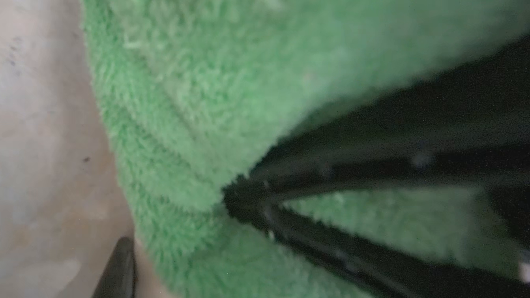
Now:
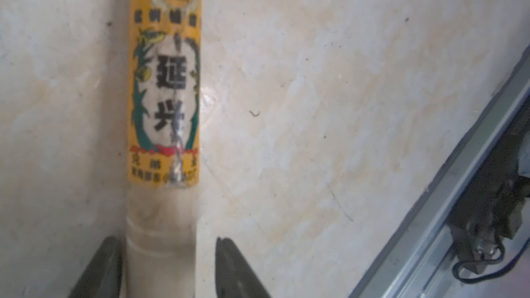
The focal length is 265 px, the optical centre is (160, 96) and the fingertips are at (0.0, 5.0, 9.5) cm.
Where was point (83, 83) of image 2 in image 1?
[61, 220]
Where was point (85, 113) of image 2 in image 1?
[65, 247]
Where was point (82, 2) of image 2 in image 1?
[60, 145]
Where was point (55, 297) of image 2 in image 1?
out of view
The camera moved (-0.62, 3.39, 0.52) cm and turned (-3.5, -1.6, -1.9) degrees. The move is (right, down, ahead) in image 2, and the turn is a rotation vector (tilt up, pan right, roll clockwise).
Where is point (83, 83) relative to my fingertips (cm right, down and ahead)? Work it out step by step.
Same point in image 1: (61, 220)
Lens distortion: small
Corrected for the turn = (61, 220) rotated by (3.5, 1.6, 1.9) degrees = (68, 197)
Disparity in y = 197 - 83 = 114 px
Pixels from centre = 197 - 96 = 101 px
Depth = (focal length · move down - pixels from centre · move ahead) / disparity = (265 · 3.39 - 101 · 0.52) / 114 = (898.35 - 52.52) / 114 = 845.83 / 114 = 7.4 cm
Right of the camera = (x - centre x) · depth / focal length = (83 - 160) · 7.4 / 265 = -2.2 cm
Down from the camera = (y - centre y) · depth / focal length = (83 - 96) · 7.4 / 265 = -0.4 cm
From the fingertips = (right, down, depth) - fingertips = (-2.2, -0.4, 7.4) - (0.0, 5.0, 9.5) = (-2.2, -5.4, -2.1) cm
Between the fingers? no
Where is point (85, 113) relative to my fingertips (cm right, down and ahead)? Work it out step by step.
Same point in image 1: (65, 247)
Lens distortion: small, but non-square pixels can throw off triangulation
Estimated depth ≈ 8.3 cm
Right of the camera = (x - centre x) · depth / focal length = (85 - 160) · 8.3 / 265 = -2.3 cm
Down from the camera = (y - centre y) · depth / focal length = (113 - 96) · 8.3 / 265 = 0.5 cm
From the fingertips = (right, down, depth) - fingertips = (-2.3, 0.5, 8.3) - (0.0, 5.0, 9.5) = (-2.3, -4.5, -1.2) cm
Between the fingers? no
